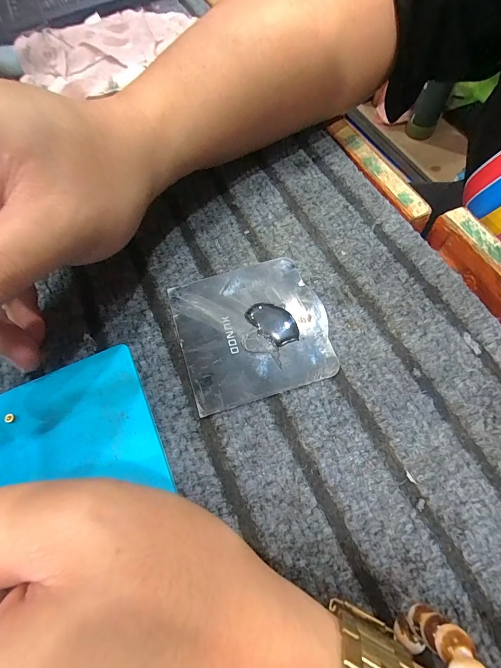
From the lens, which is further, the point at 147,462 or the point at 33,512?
the point at 147,462

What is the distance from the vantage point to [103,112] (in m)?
0.145

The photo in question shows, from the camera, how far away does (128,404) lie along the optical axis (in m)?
0.163

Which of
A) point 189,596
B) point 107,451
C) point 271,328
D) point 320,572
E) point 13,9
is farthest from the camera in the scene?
point 13,9

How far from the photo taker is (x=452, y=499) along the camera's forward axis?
142mm

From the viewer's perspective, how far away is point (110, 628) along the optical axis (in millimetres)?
65

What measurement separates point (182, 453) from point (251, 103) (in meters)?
0.189

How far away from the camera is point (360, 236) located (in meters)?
0.203

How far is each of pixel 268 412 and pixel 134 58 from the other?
285 millimetres

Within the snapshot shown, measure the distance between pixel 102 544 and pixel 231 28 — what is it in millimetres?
237

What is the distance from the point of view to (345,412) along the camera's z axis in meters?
0.159

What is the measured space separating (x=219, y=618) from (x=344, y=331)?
0.440 ft

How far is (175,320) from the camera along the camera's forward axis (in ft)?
0.603

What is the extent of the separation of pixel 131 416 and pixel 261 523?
0.077 metres

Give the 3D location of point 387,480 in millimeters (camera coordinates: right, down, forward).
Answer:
(61, 65, 146)

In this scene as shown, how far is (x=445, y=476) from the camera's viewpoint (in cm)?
14.6

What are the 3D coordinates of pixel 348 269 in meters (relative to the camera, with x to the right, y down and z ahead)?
(0.058, -0.038, 0.194)

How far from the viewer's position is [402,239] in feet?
0.658

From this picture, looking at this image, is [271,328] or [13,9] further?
[13,9]

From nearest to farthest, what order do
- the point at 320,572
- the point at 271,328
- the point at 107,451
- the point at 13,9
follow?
the point at 320,572 < the point at 107,451 < the point at 271,328 < the point at 13,9

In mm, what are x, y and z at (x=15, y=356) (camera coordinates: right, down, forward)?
(-113, 11, 159)

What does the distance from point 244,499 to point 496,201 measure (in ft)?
0.805

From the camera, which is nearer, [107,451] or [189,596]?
[189,596]
